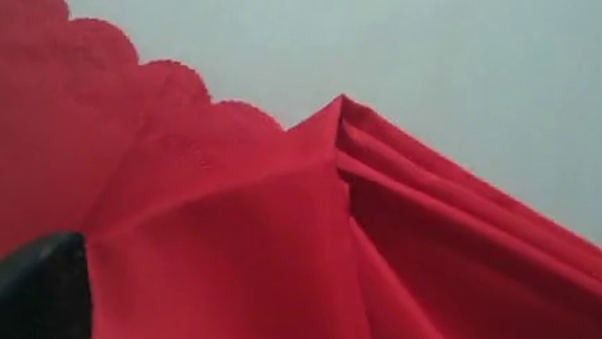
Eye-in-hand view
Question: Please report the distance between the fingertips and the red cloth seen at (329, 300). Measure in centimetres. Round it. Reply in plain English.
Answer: Approximately 11 cm.

